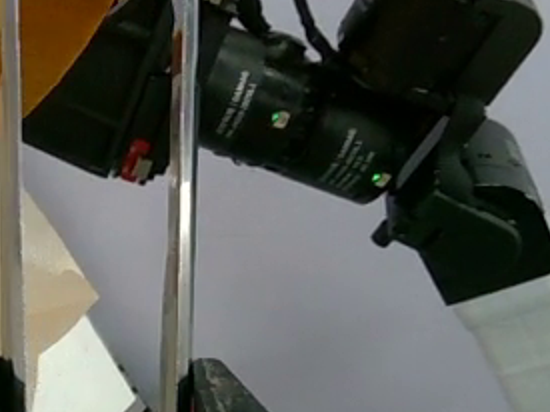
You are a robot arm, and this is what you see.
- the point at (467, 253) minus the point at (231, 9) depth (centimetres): 5.3
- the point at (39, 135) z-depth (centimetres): 34.3
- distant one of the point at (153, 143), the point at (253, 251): point at (253, 251)
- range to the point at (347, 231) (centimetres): 83.5
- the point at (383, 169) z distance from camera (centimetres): 38.0
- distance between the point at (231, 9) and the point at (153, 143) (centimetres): 6.4
